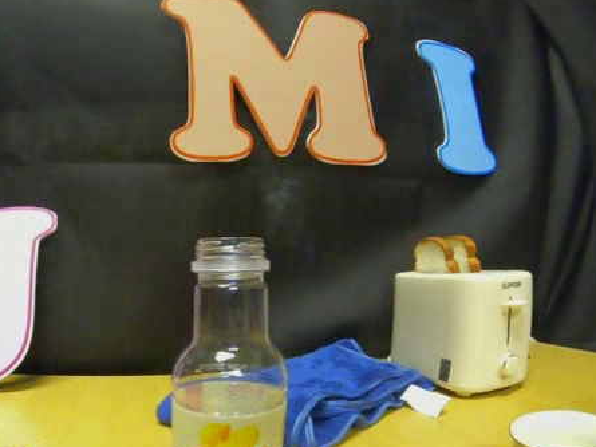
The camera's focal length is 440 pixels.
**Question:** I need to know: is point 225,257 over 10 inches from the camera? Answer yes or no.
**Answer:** No.

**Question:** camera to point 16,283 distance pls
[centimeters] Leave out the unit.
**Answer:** 54.2

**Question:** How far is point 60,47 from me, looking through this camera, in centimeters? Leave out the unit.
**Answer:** 61.6

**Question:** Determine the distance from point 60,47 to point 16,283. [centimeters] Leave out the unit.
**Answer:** 47.7

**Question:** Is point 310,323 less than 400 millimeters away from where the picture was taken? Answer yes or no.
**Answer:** No.

